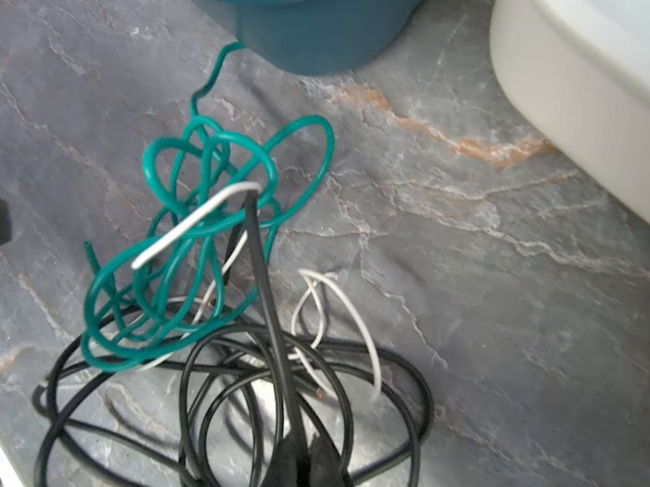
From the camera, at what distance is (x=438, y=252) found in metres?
0.145

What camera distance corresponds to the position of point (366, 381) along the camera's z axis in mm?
145

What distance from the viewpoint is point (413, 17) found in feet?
0.514

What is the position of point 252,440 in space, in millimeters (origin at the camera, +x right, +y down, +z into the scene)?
(-31, 79, 147)

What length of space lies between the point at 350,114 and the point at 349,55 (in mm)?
22

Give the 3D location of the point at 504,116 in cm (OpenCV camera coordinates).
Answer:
(6.9, -4.6, 14.6)

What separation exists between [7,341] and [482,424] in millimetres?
238

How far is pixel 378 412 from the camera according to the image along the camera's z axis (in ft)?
0.469

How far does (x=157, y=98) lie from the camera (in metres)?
0.178

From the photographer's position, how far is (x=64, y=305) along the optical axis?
176mm

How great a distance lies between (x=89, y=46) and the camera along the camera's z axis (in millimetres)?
190

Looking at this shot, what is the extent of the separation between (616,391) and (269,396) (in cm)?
12.7

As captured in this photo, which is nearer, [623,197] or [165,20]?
[623,197]

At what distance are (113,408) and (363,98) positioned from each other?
0.181 meters

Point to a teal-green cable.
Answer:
(181, 257)

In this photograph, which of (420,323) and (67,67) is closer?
(420,323)

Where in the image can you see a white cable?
(358, 319)

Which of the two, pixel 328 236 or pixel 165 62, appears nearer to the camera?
pixel 328 236

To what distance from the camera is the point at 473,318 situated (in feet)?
0.460
